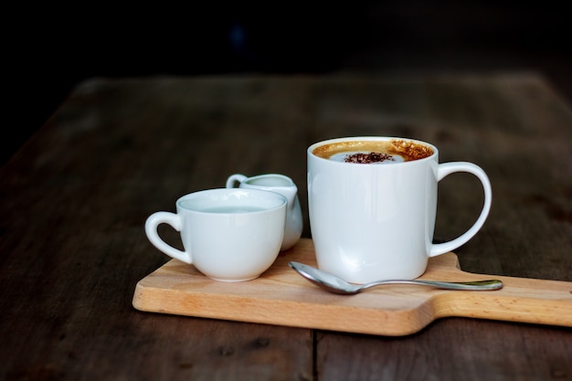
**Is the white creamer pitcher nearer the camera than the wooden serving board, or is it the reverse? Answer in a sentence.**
Of the two, the white creamer pitcher and the wooden serving board, the one nearest the camera is the wooden serving board.

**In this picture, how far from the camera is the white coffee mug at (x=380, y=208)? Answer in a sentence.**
The white coffee mug at (x=380, y=208) has a depth from the camera of 28 inches.

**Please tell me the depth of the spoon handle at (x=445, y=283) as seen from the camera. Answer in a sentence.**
Seen from the camera, the spoon handle at (x=445, y=283) lies at a depth of 28 inches.

